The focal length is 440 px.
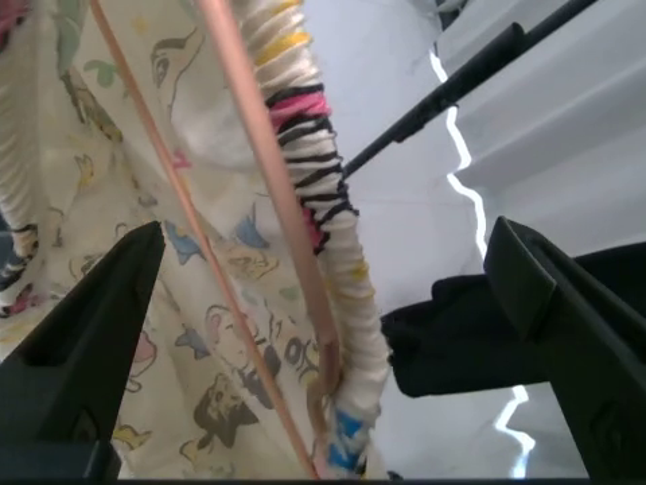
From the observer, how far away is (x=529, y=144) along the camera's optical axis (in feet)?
4.60

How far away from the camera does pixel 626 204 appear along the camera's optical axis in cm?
118.8

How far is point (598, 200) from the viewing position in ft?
4.09

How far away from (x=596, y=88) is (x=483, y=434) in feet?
3.41

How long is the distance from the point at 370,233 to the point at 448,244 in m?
0.31

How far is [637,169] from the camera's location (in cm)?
116.3

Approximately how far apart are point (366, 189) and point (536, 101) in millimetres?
589

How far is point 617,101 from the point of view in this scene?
46.95 inches

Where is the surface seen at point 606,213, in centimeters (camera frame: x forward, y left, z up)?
(123.0, -76.7, 7.9)

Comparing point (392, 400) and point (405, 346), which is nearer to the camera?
point (405, 346)

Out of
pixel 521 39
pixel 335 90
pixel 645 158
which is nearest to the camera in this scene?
pixel 521 39

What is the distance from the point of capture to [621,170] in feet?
3.93

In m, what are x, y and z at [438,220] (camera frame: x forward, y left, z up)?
(1.505, -0.384, 0.077)

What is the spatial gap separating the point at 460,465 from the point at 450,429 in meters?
0.10

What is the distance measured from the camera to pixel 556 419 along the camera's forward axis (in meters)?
1.32

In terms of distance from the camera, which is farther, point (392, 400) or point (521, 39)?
point (392, 400)

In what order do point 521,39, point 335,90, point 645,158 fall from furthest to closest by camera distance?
point 335,90 > point 645,158 > point 521,39

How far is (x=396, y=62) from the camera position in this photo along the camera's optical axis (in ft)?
5.30

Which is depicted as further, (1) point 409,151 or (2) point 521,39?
(1) point 409,151

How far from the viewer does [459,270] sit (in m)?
1.49

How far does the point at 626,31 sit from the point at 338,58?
0.80 meters

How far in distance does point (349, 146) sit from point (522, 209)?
602mm

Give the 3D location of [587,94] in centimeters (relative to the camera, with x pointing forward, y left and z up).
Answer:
(125.1, -73.1, 41.0)
